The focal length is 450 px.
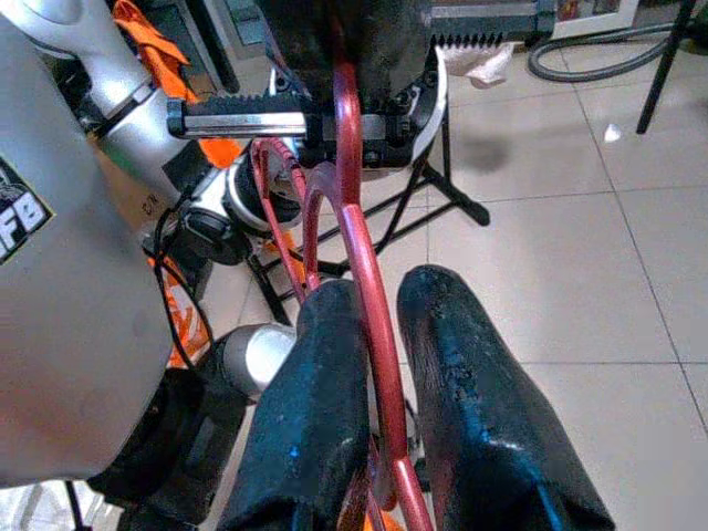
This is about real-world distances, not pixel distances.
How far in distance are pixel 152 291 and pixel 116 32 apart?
0.595ft

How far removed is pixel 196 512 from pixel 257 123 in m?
0.356

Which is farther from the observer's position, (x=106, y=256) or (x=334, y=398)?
(x=106, y=256)

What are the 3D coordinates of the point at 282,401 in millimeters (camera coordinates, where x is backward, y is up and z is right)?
(-63, -20, -10)

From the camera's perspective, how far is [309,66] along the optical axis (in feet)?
0.302

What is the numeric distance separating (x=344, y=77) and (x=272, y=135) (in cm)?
4.3

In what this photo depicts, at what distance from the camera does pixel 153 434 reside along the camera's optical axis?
0.336 metres

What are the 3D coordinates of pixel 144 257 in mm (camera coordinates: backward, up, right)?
(-323, 4, -153)

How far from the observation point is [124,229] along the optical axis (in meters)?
0.301

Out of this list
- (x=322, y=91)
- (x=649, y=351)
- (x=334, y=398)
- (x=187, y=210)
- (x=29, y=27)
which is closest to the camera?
(x=334, y=398)

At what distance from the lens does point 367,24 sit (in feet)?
0.253

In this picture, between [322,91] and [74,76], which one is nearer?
[322,91]

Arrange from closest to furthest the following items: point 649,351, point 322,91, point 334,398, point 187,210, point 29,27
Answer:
1. point 334,398
2. point 322,91
3. point 29,27
4. point 187,210
5. point 649,351

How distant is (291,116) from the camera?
0.390 feet

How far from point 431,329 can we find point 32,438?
0.896ft

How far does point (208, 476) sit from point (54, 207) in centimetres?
25.2

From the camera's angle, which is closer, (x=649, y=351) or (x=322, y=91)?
(x=322, y=91)

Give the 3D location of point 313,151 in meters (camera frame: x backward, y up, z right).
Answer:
(-0.124, 0.031, -0.011)

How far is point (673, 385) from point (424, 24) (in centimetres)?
106.7

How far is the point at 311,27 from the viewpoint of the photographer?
0.078 meters

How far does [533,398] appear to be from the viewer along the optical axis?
0.063m

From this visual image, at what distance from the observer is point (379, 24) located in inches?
3.07

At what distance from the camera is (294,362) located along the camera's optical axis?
0.070 m
